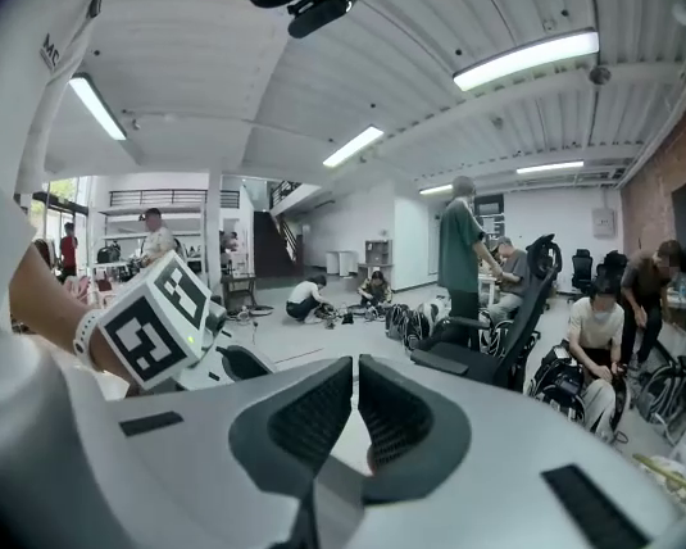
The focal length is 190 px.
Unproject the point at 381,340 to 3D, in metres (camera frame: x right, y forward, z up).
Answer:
(0.440, 2.179, -0.776)

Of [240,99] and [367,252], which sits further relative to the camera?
[367,252]

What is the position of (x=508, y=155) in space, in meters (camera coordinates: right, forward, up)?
(2.938, 2.370, 2.098)

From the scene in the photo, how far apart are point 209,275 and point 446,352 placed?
348.1 centimetres

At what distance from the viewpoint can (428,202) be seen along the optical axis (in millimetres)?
4292

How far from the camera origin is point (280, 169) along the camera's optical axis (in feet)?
10.666

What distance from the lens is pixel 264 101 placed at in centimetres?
157.9

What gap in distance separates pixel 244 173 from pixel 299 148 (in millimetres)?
1130

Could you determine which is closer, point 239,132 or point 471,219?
point 471,219

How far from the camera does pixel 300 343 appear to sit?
2154 millimetres

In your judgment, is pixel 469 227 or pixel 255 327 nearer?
pixel 469 227

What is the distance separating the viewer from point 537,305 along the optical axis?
441 millimetres

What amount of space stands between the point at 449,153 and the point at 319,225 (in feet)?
12.223

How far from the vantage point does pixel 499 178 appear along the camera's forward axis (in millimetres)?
2977

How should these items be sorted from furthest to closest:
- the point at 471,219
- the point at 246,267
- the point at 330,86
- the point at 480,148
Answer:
the point at 246,267 → the point at 480,148 → the point at 330,86 → the point at 471,219

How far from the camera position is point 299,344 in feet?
6.966

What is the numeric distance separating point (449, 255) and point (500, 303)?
1138 mm

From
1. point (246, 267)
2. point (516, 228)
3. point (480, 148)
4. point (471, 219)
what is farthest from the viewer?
point (246, 267)

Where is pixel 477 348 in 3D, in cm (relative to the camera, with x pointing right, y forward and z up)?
(81.9, 100.2, -47.2)

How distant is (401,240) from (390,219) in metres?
0.523

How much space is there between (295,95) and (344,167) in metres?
1.819

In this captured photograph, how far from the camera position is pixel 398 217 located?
3889mm

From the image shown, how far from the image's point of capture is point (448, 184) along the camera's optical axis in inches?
128.77
